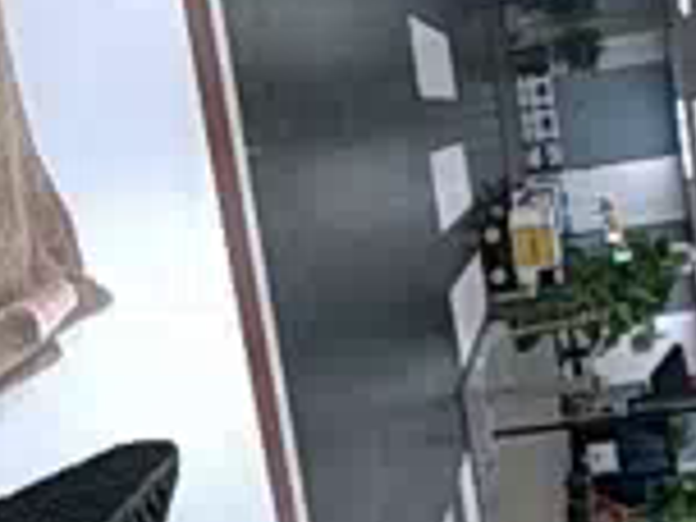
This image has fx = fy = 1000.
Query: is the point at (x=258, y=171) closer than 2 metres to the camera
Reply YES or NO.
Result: NO
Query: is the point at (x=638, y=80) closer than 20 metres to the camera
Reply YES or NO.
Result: YES
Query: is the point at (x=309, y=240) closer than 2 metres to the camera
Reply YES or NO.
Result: NO
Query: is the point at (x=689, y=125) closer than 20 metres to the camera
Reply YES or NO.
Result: YES
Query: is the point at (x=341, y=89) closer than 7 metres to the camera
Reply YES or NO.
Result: YES
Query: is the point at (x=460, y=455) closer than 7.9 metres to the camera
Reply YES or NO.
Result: YES
